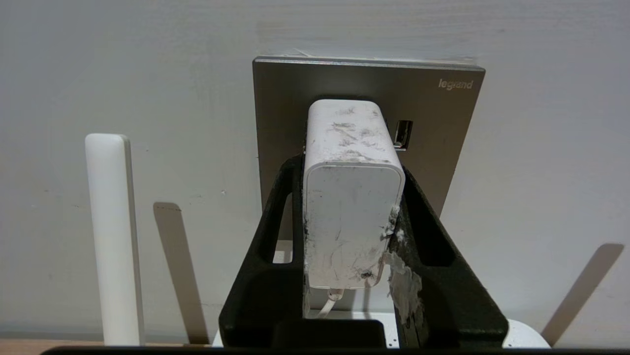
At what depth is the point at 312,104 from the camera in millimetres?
127

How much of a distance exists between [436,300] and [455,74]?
0.089 m

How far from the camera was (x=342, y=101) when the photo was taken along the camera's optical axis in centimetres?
12.7

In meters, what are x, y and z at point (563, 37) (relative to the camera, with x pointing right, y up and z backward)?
(0.097, 0.056, -0.123)

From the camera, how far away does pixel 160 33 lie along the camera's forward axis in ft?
0.409

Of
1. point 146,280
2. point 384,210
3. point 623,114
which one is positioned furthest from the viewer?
point 146,280

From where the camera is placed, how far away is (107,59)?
13.0 cm

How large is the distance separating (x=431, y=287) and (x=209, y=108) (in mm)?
113

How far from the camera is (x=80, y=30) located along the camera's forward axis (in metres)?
0.125

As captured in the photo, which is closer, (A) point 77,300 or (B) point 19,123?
(B) point 19,123

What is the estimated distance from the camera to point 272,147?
0.141 meters

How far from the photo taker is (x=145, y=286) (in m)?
0.200

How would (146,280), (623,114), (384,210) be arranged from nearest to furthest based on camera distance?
1. (384,210)
2. (623,114)
3. (146,280)

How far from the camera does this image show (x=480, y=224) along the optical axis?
0.560 ft

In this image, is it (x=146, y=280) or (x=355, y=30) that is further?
(x=146, y=280)

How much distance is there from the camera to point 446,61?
12.8 cm

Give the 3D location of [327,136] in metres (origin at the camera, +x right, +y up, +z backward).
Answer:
(0.004, 0.015, -0.104)

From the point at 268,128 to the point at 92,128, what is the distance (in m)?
0.083

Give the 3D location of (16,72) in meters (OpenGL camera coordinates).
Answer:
(-0.126, 0.046, -0.134)

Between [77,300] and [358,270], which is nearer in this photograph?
[358,270]

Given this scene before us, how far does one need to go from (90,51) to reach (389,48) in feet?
0.396

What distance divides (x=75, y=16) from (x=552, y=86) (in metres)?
0.194
